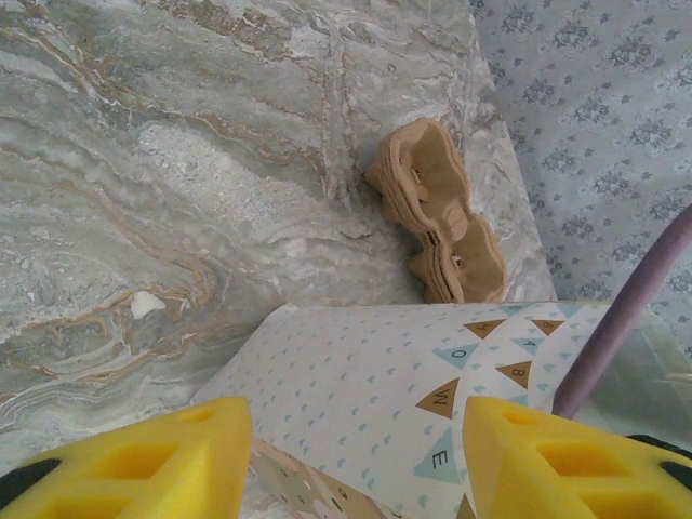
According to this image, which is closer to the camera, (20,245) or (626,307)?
(626,307)

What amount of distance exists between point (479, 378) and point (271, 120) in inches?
11.97

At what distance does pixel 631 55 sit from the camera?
0.582 m

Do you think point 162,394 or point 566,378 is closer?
point 566,378

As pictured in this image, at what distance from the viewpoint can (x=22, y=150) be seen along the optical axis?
25.7 centimetres

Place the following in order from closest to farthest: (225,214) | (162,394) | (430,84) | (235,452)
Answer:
(235,452), (162,394), (225,214), (430,84)

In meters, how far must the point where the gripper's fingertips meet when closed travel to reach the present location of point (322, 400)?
0.116

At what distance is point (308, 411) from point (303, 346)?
58 millimetres

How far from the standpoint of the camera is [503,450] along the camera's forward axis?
7.0 cm

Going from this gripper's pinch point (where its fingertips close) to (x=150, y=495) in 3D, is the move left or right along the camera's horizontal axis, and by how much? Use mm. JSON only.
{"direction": "left", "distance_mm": 28}

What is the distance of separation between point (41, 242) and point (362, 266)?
0.264 metres

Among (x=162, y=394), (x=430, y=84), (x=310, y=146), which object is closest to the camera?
(x=162, y=394)

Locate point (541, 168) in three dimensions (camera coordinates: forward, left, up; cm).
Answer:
(71.9, -32.3, 15.7)

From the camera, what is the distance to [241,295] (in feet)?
1.111

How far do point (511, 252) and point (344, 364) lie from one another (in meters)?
0.473

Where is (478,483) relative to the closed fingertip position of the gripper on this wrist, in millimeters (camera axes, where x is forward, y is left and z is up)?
(-10, -24, -9)

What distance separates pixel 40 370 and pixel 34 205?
0.327ft

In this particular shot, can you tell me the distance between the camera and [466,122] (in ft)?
1.919

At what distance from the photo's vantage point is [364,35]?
1.547 ft

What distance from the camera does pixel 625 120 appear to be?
61.3 centimetres

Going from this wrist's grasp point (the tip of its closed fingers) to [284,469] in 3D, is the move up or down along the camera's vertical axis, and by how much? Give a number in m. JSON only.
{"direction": "down", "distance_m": 0.069}

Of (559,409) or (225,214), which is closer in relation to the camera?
(559,409)

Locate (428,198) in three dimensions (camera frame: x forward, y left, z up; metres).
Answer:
(0.458, -0.084, 0.067)

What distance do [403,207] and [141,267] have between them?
0.229m

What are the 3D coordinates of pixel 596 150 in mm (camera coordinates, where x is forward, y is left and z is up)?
(652, -380, 170)

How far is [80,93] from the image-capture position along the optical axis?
11.09 inches

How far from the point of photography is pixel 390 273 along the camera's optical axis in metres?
0.452
